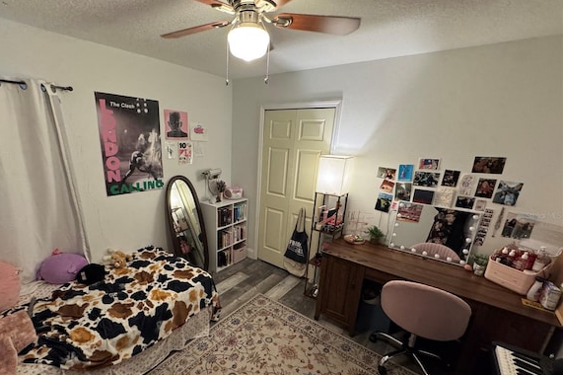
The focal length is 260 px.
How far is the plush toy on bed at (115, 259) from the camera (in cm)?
235.4
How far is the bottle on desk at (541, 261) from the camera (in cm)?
165.4
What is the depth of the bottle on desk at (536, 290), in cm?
161.1
